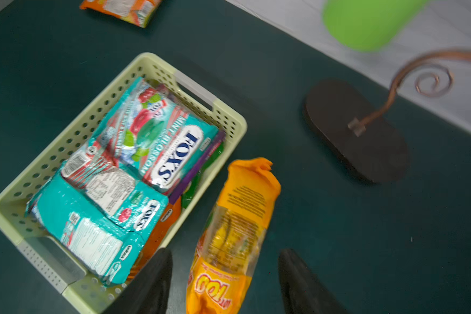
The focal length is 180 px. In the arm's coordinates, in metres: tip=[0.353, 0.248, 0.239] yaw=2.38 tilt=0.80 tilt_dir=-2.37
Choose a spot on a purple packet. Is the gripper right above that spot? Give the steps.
Purple packet: at (195, 169)
Going straight down, the gripper lands at: (219, 242)
Error right in the picture ≈ -0.038 m
Error up in the picture ≈ 0.094 m
Picture right, in the arm's axes = (cos(yaw), sin(yaw)) = (cos(2.38), sin(2.38)) = (-0.724, 0.690)
Picture up, in the arm's axes = (-sin(yaw), cos(yaw)) = (-0.690, -0.724)
Move = error right × picture right + error up × picture up = -0.038 × (-0.724, 0.690) + 0.094 × (-0.690, -0.724) = (-0.037, -0.094) m
New position = tip + move = (0.353, 0.248) + (-0.037, -0.094) = (0.316, 0.154) m
Distance to move = √((-0.037)² + (-0.094)²) = 0.101 m
Lined up (within 0.02 m)? 0.101 ≥ 0.02, so no
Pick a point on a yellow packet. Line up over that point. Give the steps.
Yellow packet: at (240, 212)
Going straight down, the gripper lands at: (219, 242)
Error right in the picture ≈ 0.020 m
Error up in the picture ≈ 0.028 m
Picture right, in the arm's axes = (cos(yaw), sin(yaw)) = (cos(2.38), sin(2.38)) = (-0.724, 0.690)
Picture up, in the arm's axes = (-sin(yaw), cos(yaw)) = (-0.690, -0.724)
Move = error right × picture right + error up × picture up = 0.020 × (-0.724, 0.690) + 0.028 × (-0.690, -0.724) = (-0.034, -0.006) m
New position = tip + move = (0.353, 0.248) + (-0.034, -0.006) = (0.319, 0.242) m
Distance to move = √((-0.034)² + (-0.006)²) = 0.035 m
Lined up already (within 0.02 m)? 0.035 ≥ 0.02, so no
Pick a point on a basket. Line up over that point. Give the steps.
Basket: at (8, 206)
Going straight down, the gripper lands at: (219, 242)
Error right in the picture ≈ -0.284 m
Error up in the picture ≈ 0.034 m
Picture right, in the arm's axes = (cos(yaw), sin(yaw)) = (cos(2.38), sin(2.38)) = (-0.724, 0.690)
Picture up, in the arm's axes = (-sin(yaw), cos(yaw)) = (-0.690, -0.724)
Move = error right × picture right + error up × picture up = -0.284 × (-0.724, 0.690) + 0.034 × (-0.690, -0.724) = (0.182, -0.221) m
New position = tip + move = (0.353, 0.248) + (0.182, -0.221) = (0.535, 0.027) m
Distance to move = √(0.182² + (-0.221)²) = 0.286 m
Lined up already (within 0.02 m)? 0.286 ≥ 0.02, so no
